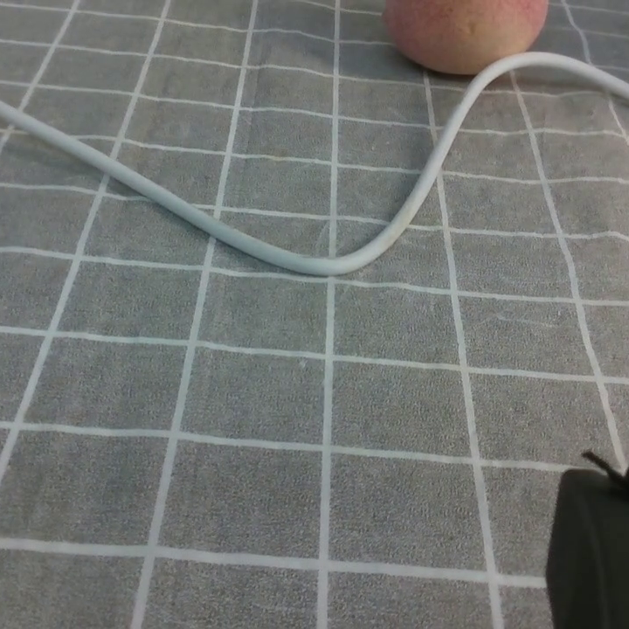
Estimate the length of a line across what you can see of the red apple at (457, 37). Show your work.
Physical size ~ 7.2 cm
Opposite edges: (391, 37), (535, 37)
Apparent size = 535 - 391 = 144 px
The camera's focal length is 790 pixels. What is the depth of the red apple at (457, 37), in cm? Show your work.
Depth = focal length * physical size / apparent size = 790 * 7.2 / 144 = 39.5 cm
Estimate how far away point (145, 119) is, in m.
0.366
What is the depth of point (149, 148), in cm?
35.0
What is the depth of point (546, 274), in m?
0.319
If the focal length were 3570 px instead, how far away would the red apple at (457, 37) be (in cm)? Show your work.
Depth = focal length * physical size / apparent size = 3570 * 7.2 / 144 = 178.5 cm
